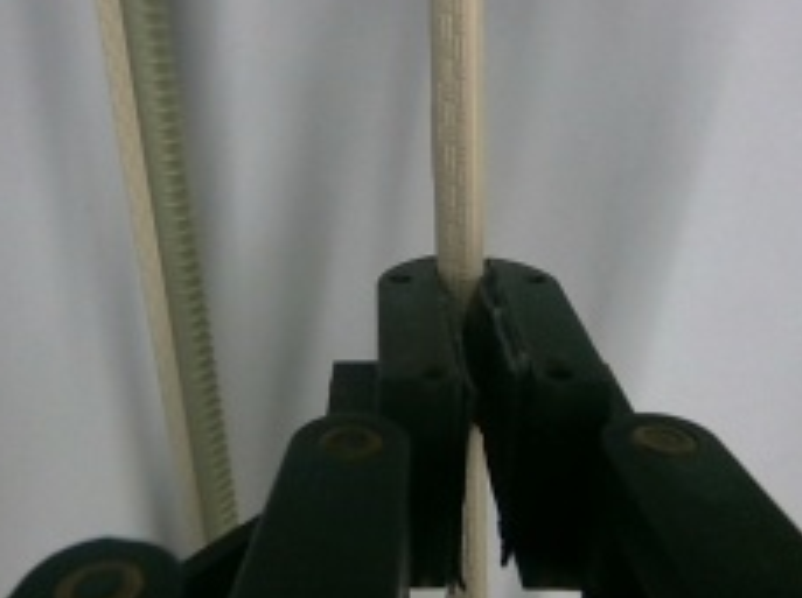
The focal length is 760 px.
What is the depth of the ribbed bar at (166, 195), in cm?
13.9
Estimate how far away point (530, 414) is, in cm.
7.4
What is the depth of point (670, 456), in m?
0.07
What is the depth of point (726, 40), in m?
0.19
